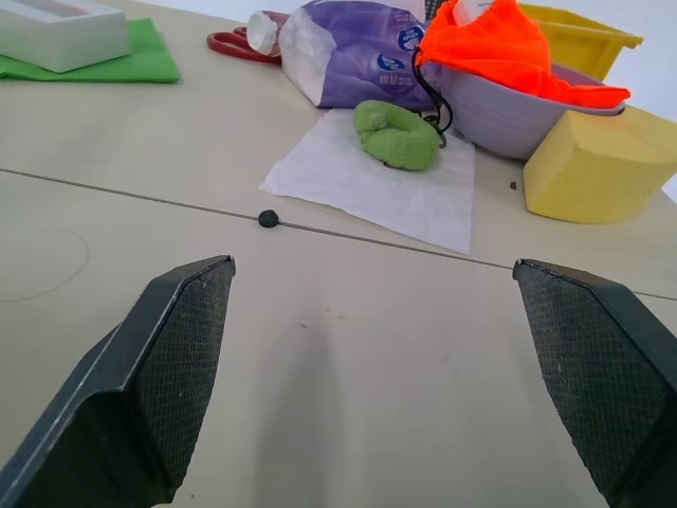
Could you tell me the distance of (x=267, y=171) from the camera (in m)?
0.26

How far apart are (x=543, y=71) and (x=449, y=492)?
0.29m

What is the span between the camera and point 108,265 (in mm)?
174

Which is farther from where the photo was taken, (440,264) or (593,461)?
(440,264)

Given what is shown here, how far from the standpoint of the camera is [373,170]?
0.938ft

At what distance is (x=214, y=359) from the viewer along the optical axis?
85mm

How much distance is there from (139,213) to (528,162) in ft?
0.90

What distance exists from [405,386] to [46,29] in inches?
13.52

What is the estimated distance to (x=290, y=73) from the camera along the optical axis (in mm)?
372

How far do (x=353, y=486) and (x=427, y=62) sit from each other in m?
0.32

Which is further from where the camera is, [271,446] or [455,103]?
[455,103]

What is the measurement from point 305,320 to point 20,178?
169 millimetres

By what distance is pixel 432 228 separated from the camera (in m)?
0.24

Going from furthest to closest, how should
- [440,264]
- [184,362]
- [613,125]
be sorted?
1. [613,125]
2. [440,264]
3. [184,362]

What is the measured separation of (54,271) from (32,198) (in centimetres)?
6.0

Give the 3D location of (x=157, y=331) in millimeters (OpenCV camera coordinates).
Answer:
(-27, 12, 64)

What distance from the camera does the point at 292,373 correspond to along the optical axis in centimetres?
14.8

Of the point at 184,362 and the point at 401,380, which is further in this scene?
the point at 401,380

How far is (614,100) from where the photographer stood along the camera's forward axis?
29.7cm

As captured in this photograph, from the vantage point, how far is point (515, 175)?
1.074ft

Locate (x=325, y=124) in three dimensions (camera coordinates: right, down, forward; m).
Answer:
(-0.006, -0.104, 0.336)

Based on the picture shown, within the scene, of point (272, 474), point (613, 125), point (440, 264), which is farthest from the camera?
point (613, 125)

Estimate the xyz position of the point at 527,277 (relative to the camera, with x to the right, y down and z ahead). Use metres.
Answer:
(0.044, 0.005, 0.095)
